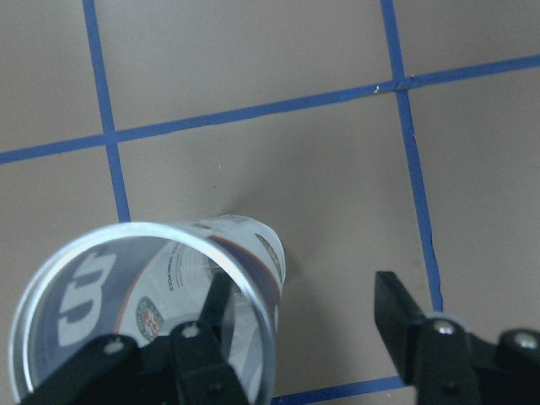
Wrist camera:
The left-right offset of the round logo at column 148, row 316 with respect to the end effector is 3in to the left.
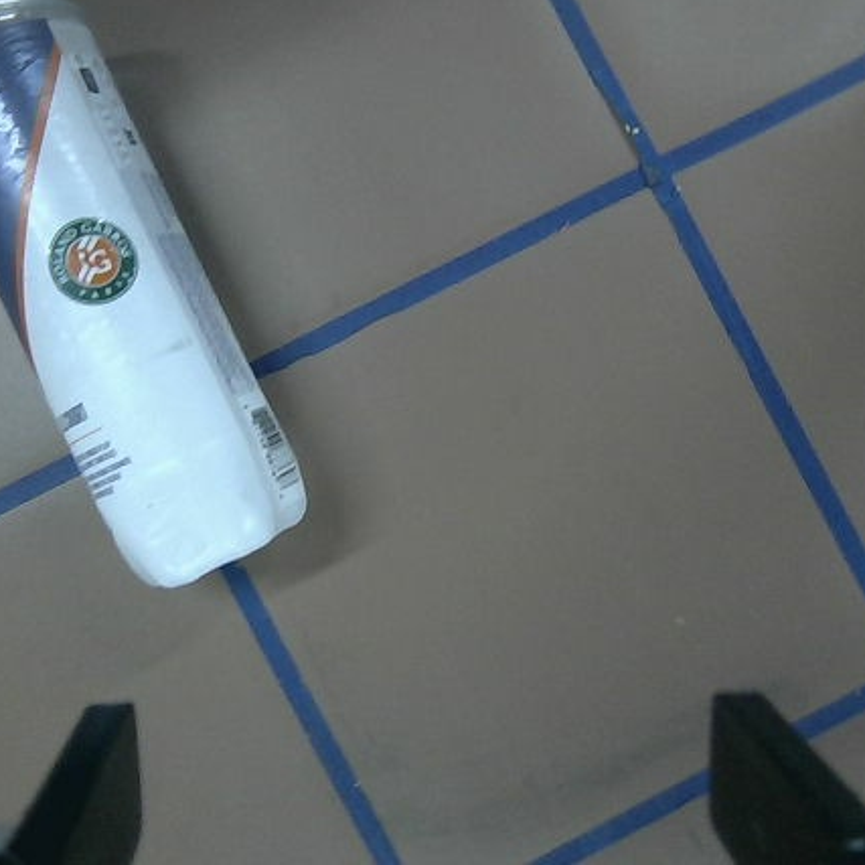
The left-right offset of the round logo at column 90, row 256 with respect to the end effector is 4in to the left.
